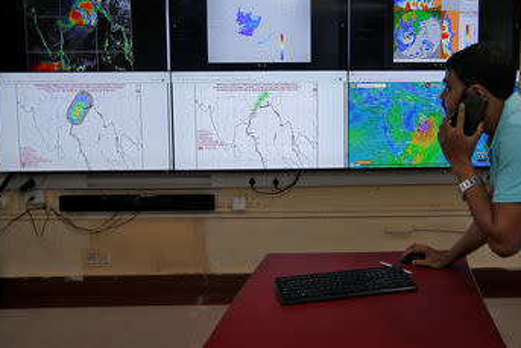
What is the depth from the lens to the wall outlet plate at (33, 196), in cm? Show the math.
Edges: (24, 196), (45, 196)
Physical size across the line of sight: about 13.8 cm
Size in the image = 45 - 24 = 21 px
Focal length: about 420 px
Depth = focal length * physical size / size in the image = 420 * 13.8 / 21 = 276.0 cm
